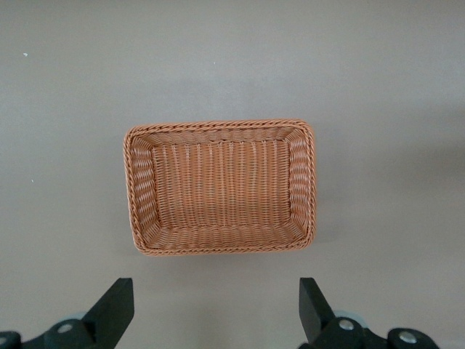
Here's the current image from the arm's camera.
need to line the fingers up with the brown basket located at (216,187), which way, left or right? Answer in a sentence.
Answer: The brown basket located at (216,187) lies to the gripper's left.
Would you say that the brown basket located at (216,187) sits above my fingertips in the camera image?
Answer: Yes.
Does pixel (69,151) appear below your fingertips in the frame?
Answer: No.
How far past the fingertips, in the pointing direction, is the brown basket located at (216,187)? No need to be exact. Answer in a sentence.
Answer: The axial distance from the jaws to the brown basket located at (216,187) is 41 cm.
